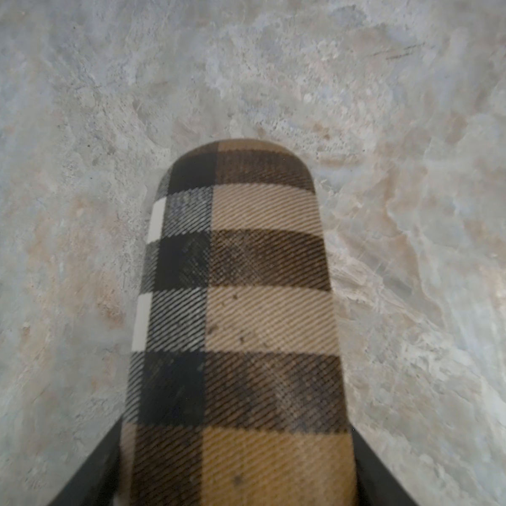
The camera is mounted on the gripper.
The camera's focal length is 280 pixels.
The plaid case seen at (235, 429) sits 0.03 m from the gripper's fingertips.
